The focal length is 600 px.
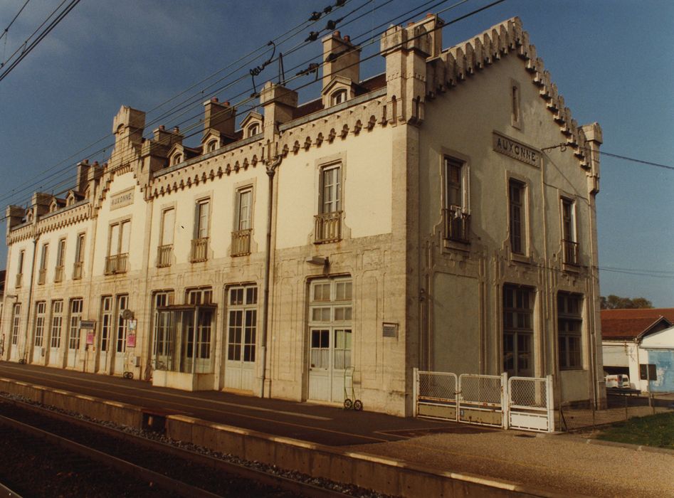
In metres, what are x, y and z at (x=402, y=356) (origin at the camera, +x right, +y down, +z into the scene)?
(1.66, 2.72, 15.25)

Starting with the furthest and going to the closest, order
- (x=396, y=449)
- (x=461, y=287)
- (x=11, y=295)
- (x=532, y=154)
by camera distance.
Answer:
(x=11, y=295), (x=532, y=154), (x=461, y=287), (x=396, y=449)

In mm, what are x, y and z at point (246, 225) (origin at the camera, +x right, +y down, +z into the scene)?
(-3266, -861, 21734)

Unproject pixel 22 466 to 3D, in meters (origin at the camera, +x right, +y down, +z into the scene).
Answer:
(-5.20, 3.60, 9.95)

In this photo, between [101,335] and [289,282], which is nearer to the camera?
[289,282]

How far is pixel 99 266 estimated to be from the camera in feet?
101

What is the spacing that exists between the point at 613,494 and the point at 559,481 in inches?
30.0

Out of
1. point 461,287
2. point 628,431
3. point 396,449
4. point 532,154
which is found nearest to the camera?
point 396,449

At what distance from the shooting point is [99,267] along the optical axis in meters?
30.8

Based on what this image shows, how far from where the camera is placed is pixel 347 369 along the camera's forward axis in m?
17.0

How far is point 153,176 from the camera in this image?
89.6ft

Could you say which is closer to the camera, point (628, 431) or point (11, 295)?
point (628, 431)

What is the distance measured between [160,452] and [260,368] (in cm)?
857

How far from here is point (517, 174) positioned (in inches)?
790

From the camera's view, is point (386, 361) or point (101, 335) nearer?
point (386, 361)

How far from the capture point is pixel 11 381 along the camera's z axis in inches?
852

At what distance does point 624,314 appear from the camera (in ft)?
135

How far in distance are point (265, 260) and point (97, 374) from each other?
13826 mm

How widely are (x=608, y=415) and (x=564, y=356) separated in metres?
3.03

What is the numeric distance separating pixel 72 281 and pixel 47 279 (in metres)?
4.51

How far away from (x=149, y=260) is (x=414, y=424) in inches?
657

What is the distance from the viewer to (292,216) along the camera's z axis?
1956 centimetres

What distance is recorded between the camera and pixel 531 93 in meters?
21.8
